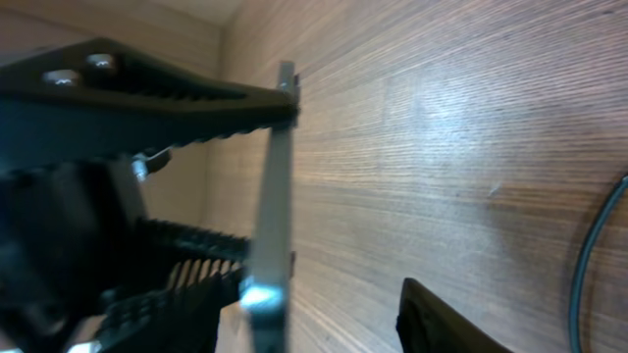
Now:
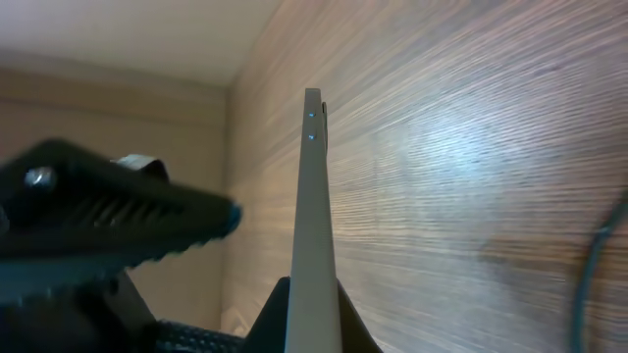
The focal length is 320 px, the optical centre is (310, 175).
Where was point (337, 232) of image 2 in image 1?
[331, 179]
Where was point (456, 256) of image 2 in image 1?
[461, 203]
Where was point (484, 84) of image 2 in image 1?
[521, 29]
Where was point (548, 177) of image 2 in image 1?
[575, 127]
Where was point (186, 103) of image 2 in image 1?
[178, 36]
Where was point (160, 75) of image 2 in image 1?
[151, 0]
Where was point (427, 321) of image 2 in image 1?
[420, 265]
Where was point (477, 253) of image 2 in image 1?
[484, 201]
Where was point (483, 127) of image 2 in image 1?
[513, 74]
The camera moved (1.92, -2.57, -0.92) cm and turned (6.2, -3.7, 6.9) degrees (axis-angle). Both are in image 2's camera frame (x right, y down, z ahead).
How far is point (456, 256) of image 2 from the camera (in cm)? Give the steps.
Same point in image 1: (461, 203)
Lens distortion: small
Without the rotation = (461, 203) rotated by (-6.2, 3.7, -6.9) degrees = (494, 219)
Parallax in x = 494 - 456 = 38 px
Pixels from centre = 494 - 310 = 184 px
Depth = (focal length · move right - pixels from centre · move ahead) / parallax = (320 · 1.92 - 184 · (-0.92)) / 38 = (614.4 - (-169.28)) / 38 = 783.68 / 38 = 20.6 cm
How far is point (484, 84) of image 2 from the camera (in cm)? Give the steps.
Same point in image 1: (521, 29)
Lens distortion: small
Without the rotation = (521, 29) rotated by (-6.2, 3.7, -6.9) degrees = (524, 39)
Parallax in y = 39 - 84 = -45 px
Pixels from centre = 39 - 175 = -136 px
Depth = (focal length · move down - pixels from centre · move ahead) / parallax = (320 · (-2.57) - (-136) · (-0.92)) / (-45) = (-822.4 - 125.12) / (-45) = -947.52 / (-45) = 21.1 cm
